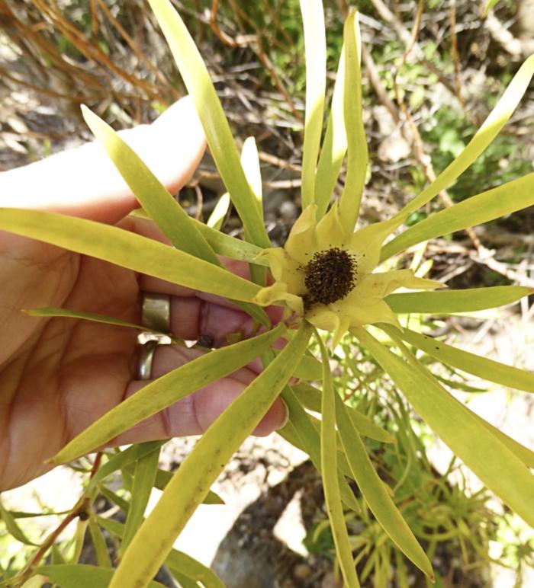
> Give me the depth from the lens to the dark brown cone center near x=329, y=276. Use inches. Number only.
10.2
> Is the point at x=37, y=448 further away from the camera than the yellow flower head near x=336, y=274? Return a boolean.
true
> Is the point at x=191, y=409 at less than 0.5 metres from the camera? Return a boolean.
true
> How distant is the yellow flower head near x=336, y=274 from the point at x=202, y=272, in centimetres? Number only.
5.4
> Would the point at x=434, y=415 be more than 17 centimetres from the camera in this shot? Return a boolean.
true
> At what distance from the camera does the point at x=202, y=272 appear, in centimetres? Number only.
23.5
